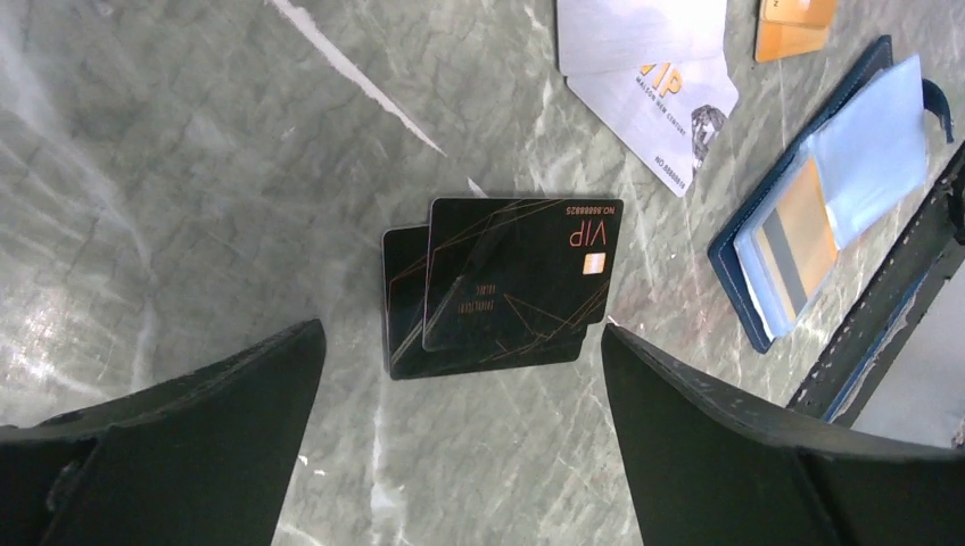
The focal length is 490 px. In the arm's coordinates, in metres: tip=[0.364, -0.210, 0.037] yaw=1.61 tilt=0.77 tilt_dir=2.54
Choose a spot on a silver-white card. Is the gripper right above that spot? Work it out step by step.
Silver-white card: pixel (665, 102)
Going straight down, the gripper lands at: (430, 310)
Gap right in the image ≈ 0.104 m
Gap up in the image ≈ 0.070 m
Image right, in the arm's axes = (cos(yaw), sin(yaw)) = (cos(1.61), sin(1.61)) = (-0.039, 0.999)
Image up, in the arm's axes = (-sin(yaw), cos(yaw)) = (-0.999, -0.039)
Move = gap right · image right + gap up · image up = 0.104 · (-0.039, 0.999) + 0.070 · (-0.999, -0.039) = (-0.074, 0.101) m
Goal = tip + move = (0.364, -0.210) + (-0.074, 0.101) = (0.290, -0.109) m
Distance to move = √((-0.074)² + 0.101²) = 0.125 m
Lined up (within 0.02 m)? 0.125 ≥ 0.02, so no
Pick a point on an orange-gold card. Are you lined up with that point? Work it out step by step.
Orange-gold card: pixel (785, 40)
Going straight down, the gripper lands at: (430, 310)
Gap right in the image ≈ 0.178 m
Gap up in the image ≈ 0.100 m
Image right, in the arm's axes = (cos(yaw), sin(yaw)) = (cos(1.61), sin(1.61)) = (-0.039, 0.999)
Image up, in the arm's axes = (-sin(yaw), cos(yaw)) = (-0.999, -0.039)
Move = gap right · image right + gap up · image up = 0.178 · (-0.039, 0.999) + 0.100 · (-0.999, -0.039) = (-0.107, 0.174) m
Goal = tip + move = (0.364, -0.210) + (-0.107, 0.174) = (0.257, -0.036) m
Distance to move = √((-0.107)² + 0.174²) = 0.204 m
Lined up (within 0.02 m)? 0.204 ≥ 0.02, so no
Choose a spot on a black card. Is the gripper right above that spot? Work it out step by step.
Black card: pixel (520, 250)
Going straight down, the gripper lands at: (430, 310)
Gap right in the image ≈ 0.037 m
Gap up in the image ≈ 0.017 m
Image right, in the arm's axes = (cos(yaw), sin(yaw)) = (cos(1.61), sin(1.61)) = (-0.039, 0.999)
Image up, in the arm's axes = (-sin(yaw), cos(yaw)) = (-0.999, -0.039)
Move = gap right · image right + gap up · image up = 0.037 · (-0.039, 0.999) + 0.017 · (-0.999, -0.039) = (-0.018, 0.036) m
Goal = tip + move = (0.364, -0.210) + (-0.018, 0.036) = (0.346, -0.174) m
Distance to move = √((-0.018)² + 0.036²) = 0.040 m
Lined up (within 0.02 m)? 0.040 ≥ 0.02, so no
